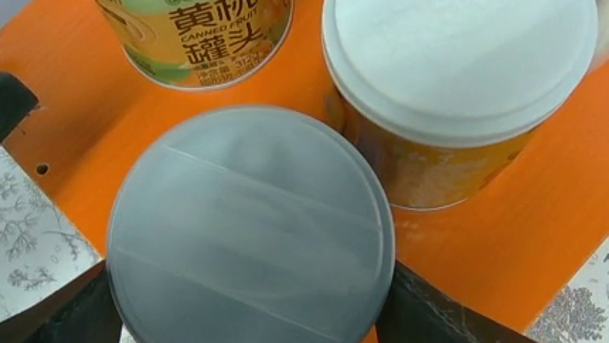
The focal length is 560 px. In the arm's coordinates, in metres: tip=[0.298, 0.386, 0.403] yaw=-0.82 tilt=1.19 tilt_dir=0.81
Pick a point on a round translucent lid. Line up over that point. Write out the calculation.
Round translucent lid: pixel (251, 231)
Spot straight below the gripper: (248, 264)
Gap right in the picture ≈ 0.004 m
Gap up in the picture ≈ 0.003 m
Picture right, in the arm's axes = (cos(yaw), sin(yaw)) = (cos(-0.82), sin(-0.82)) = (0.682, -0.731)
Picture up, in the arm's axes = (-sin(yaw), cos(yaw)) = (0.731, 0.682)
Move = gap right × picture right + gap up × picture up = 0.004 × (0.682, -0.731) + 0.003 × (0.731, 0.682) = (0.005, -0.001) m
New position = tip + move = (0.298, 0.386) + (0.005, -0.001) = (0.303, 0.385) m
Distance to move = √(0.005² + (-0.001)²) = 0.005 m
Lined up before the move (within 0.02 m)? 0.005 < 0.02, so yes
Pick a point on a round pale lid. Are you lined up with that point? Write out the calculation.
Round pale lid: pixel (459, 14)
Spot straight below the gripper: (248, 264)
Gap right in the picture ≈ 0.055 m
Gap up in the picture ≈ 0.054 m
Picture right, in the arm's axes = (cos(yaw), sin(yaw)) = (cos(-0.82), sin(-0.82)) = (0.682, -0.731)
Picture up, in the arm's axes = (-sin(yaw), cos(yaw)) = (0.731, 0.682)
Move = gap right × picture right + gap up × picture up = 0.055 × (0.682, -0.731) + 0.054 × (0.731, 0.682) = (0.077, -0.003) m
New position = tip + move = (0.298, 0.386) + (0.077, -0.003) = (0.375, 0.383) m
Distance to move = √(0.077² + (-0.003)²) = 0.077 m
Lined up (within 0.02 m)? 0.077 ≥ 0.02, so no
